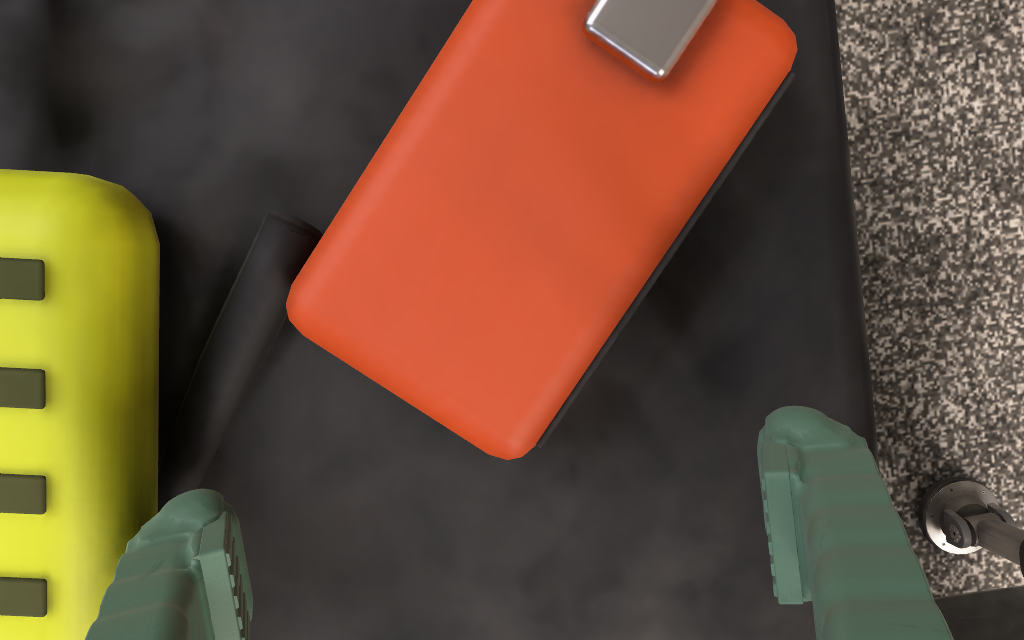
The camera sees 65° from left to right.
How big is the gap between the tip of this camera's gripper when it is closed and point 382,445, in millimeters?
47

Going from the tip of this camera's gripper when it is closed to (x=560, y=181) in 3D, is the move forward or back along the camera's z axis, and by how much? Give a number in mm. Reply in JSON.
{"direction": "back", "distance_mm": 19}

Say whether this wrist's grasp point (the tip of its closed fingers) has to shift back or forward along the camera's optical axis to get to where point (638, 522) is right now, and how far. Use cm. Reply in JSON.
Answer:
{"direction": "forward", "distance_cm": 2.7}

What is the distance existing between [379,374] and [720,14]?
0.127 metres

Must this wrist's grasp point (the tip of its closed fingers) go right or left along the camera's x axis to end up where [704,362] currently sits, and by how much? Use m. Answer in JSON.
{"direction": "right", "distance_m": 0.061}

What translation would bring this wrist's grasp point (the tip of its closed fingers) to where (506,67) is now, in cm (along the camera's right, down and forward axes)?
(0.1, -11.9, -2.3)

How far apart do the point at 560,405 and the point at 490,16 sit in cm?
10.2

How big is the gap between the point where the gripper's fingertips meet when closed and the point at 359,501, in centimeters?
5.1

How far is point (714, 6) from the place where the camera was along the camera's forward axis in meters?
0.204

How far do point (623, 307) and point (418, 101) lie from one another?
0.075 m

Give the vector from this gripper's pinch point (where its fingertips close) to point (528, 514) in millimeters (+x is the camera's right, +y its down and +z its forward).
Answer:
(8, 6, 26)

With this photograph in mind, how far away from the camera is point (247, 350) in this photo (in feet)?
0.781

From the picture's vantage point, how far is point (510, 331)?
212 millimetres

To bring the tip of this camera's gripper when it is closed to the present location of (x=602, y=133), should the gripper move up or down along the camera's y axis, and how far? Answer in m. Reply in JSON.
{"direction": "up", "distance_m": 0.102}

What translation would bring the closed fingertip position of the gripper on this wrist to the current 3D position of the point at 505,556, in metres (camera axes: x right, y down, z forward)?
(0.000, 0.019, 0.028)

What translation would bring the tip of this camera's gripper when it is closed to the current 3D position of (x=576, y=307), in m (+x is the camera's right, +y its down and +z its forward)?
(0.019, -0.058, -0.016)

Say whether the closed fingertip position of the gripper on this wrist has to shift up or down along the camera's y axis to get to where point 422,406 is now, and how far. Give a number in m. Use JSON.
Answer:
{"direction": "up", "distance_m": 0.032}

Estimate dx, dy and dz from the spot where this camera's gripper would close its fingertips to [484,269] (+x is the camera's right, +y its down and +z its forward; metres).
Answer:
(-0.005, -0.068, -0.017)

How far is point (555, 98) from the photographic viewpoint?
20.5cm

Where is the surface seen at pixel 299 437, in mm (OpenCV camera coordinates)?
(-65, 36, 250)
